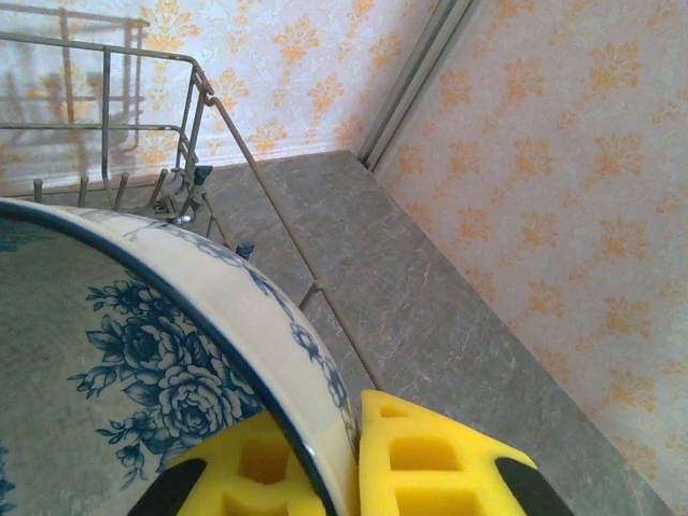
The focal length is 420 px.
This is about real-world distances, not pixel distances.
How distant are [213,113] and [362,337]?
28.7cm

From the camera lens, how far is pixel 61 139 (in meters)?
0.37

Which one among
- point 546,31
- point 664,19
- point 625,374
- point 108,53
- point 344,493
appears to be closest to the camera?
point 344,493

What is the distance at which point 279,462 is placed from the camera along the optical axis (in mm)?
70

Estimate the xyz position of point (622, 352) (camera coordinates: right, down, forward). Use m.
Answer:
(0.339, 0.115, 0.505)

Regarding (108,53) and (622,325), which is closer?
(108,53)

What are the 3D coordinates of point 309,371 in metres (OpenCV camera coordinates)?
(-0.005, 0.018, 0.067)

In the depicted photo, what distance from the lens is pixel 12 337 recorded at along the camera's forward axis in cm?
10.5

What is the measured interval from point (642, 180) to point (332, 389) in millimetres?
506

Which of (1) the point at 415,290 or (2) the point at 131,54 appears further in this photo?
(1) the point at 415,290

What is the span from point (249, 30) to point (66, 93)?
17.2cm

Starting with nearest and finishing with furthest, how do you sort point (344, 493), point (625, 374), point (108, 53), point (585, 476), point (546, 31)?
point (344, 493), point (108, 53), point (585, 476), point (546, 31), point (625, 374)

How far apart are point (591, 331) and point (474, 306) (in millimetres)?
148

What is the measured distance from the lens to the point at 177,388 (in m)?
0.12

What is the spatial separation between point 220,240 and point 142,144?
125mm

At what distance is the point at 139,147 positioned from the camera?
427mm

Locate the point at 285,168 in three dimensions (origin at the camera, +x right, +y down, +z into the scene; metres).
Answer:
(-0.078, -0.119, 0.562)

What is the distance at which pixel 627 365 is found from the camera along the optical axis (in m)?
0.51

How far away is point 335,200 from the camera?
1.849 ft

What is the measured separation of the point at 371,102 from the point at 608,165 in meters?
0.32

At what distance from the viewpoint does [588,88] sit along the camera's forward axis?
1.504 ft

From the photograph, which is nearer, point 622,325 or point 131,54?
point 131,54

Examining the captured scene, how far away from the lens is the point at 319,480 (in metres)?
0.06
